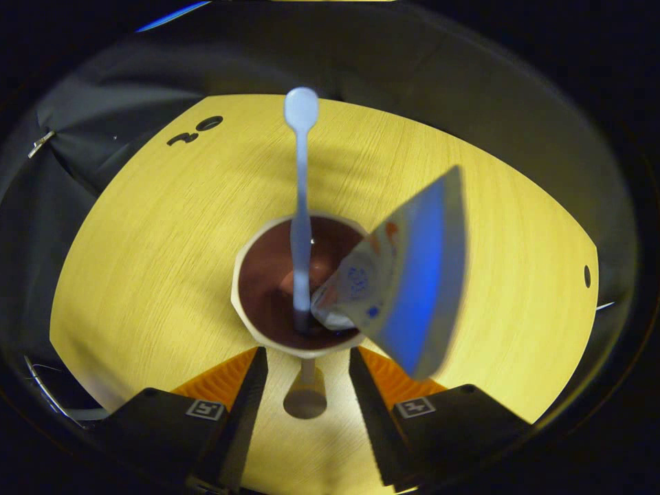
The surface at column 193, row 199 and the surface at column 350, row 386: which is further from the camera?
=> The surface at column 193, row 199, by depth.
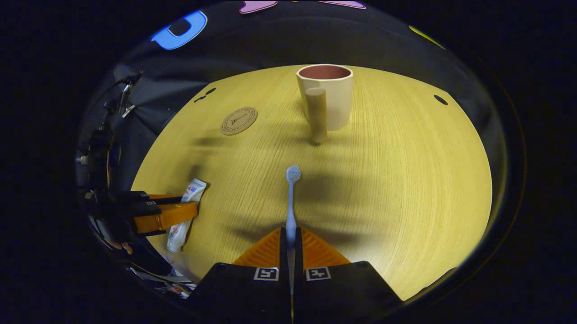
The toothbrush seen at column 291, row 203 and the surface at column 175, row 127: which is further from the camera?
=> The surface at column 175, row 127, by depth.
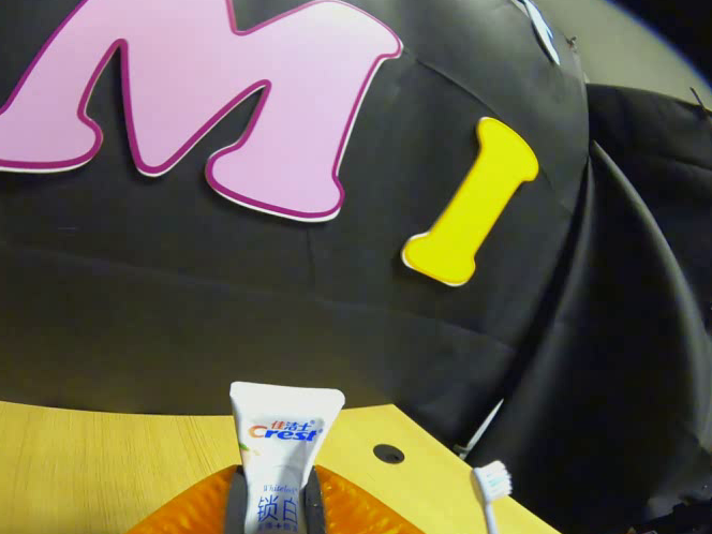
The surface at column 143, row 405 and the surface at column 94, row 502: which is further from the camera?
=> The surface at column 143, row 405, by depth.
